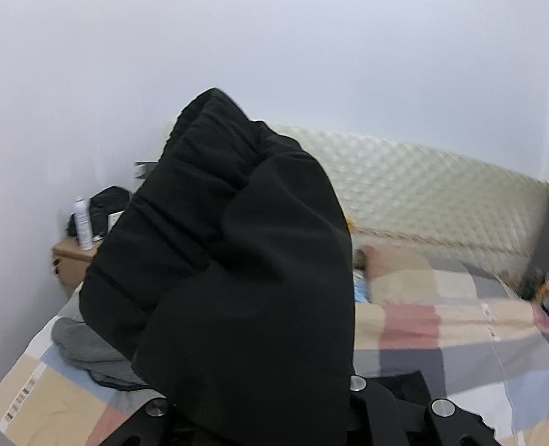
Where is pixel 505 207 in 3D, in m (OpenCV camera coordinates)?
(0.945, -0.094, 0.908)

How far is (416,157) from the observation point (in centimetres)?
95.8

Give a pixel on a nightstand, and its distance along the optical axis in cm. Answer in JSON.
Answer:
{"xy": [70, 262], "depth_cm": 98.3}

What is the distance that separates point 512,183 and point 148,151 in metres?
1.599

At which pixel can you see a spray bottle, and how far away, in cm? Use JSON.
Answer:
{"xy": [82, 225], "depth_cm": 97.2}

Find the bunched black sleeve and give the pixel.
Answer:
[232, 248]

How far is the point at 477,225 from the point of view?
95.6 centimetres

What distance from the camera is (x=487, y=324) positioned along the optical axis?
655 millimetres

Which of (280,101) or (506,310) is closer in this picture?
(506,310)

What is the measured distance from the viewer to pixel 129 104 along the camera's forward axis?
117.7 cm

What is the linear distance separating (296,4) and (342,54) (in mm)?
300

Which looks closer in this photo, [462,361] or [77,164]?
[462,361]

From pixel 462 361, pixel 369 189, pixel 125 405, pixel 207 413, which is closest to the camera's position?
pixel 207 413

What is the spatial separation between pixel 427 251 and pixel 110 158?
1526 mm

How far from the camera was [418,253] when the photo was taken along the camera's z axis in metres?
0.972

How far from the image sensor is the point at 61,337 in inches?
19.20

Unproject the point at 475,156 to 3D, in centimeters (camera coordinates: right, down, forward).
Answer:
(81.5, -29.9, 95.8)

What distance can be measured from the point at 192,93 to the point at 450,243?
1.234 metres

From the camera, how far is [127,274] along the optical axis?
0.089 meters

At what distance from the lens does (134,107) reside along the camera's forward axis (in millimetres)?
1180
